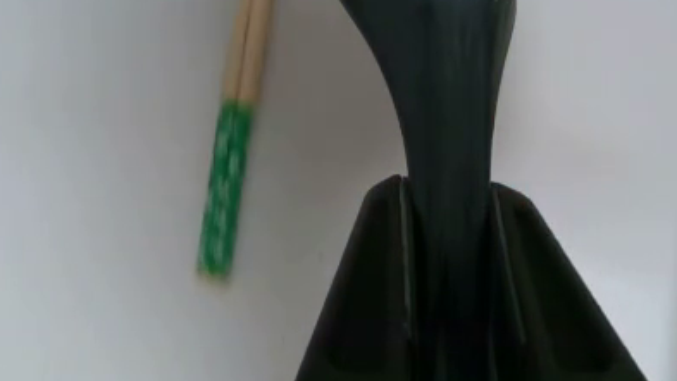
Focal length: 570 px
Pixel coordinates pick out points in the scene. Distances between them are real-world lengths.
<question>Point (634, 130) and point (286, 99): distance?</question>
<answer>roughly 14.2 cm</answer>
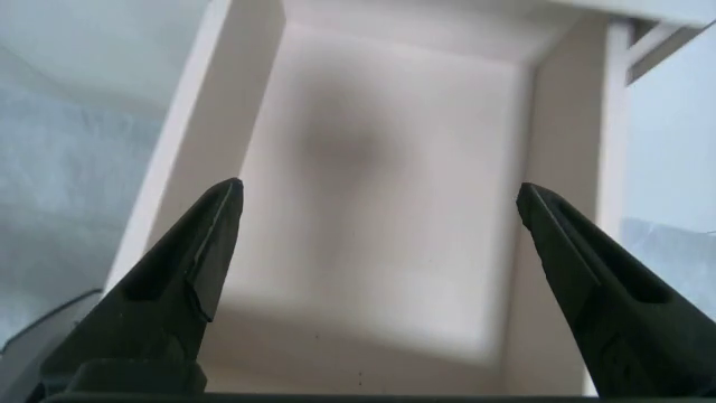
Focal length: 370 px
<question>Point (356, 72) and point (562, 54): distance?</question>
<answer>roughly 21.0 cm</answer>
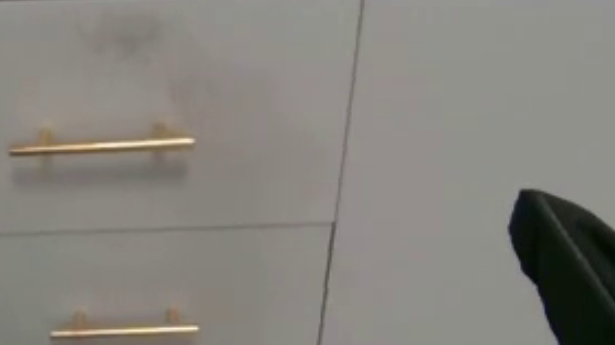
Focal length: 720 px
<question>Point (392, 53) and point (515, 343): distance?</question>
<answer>roughly 40.0 cm</answer>
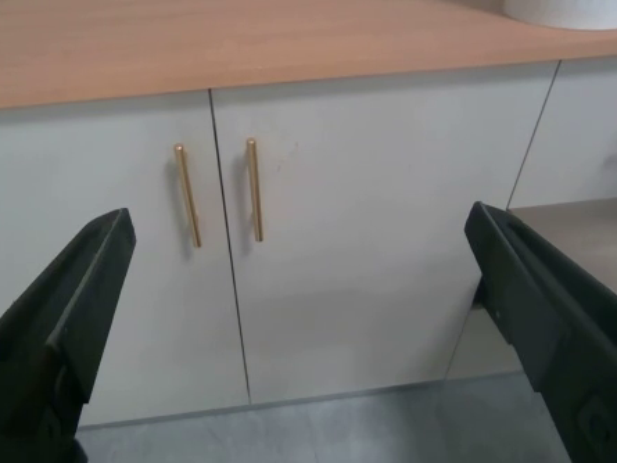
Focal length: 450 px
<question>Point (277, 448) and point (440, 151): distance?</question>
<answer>roughly 68.7 cm</answer>
